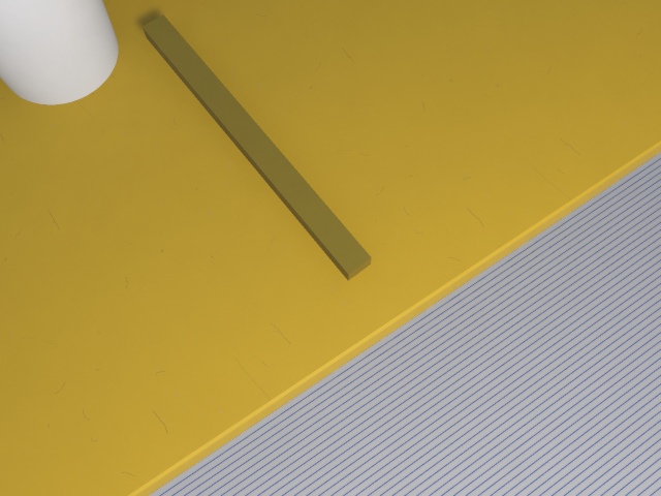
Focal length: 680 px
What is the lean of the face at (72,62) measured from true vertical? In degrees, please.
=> 2
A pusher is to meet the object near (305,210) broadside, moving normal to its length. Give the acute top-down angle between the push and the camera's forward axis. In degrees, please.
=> 52
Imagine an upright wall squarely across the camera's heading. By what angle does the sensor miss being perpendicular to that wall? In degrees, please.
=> 22
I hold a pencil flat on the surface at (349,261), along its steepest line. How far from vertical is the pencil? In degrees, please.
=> 90
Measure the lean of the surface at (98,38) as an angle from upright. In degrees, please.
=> 2
